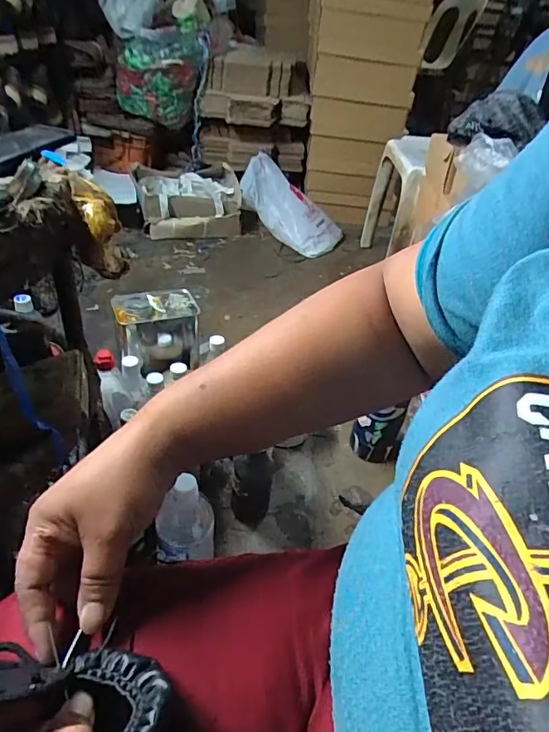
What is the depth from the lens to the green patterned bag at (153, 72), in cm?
162.6
